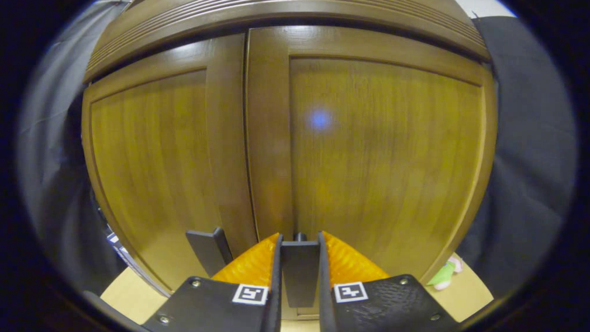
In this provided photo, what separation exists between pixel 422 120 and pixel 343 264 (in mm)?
146

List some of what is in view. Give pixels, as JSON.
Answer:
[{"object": "green toy", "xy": [447, 274]}]

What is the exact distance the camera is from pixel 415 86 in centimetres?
12.3

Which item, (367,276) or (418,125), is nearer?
(367,276)

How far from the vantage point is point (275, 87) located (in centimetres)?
12.7

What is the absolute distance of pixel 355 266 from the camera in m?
0.089

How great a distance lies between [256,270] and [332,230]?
10.2 centimetres

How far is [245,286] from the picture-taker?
6.7 cm

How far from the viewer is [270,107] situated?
0.433 feet

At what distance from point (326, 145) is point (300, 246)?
8.9 cm

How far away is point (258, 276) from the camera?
0.083 metres

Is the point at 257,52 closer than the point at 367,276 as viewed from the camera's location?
No

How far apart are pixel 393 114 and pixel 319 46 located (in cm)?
8.7

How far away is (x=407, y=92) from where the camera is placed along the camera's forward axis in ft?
0.414

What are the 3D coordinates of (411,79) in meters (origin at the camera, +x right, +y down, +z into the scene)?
(0.100, -0.083, 0.122)

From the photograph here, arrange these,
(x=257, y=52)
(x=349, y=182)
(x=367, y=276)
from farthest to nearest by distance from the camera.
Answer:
(x=349, y=182) > (x=257, y=52) > (x=367, y=276)

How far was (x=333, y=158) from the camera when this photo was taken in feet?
0.485

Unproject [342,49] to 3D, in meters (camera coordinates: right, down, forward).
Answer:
(0.036, -0.101, 0.114)
